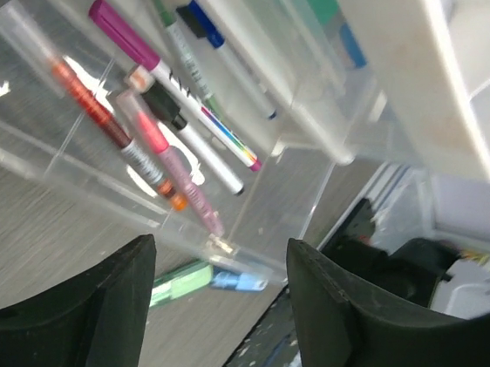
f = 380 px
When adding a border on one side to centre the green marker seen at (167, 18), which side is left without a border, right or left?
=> Right.
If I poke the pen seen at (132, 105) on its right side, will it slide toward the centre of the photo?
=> No.
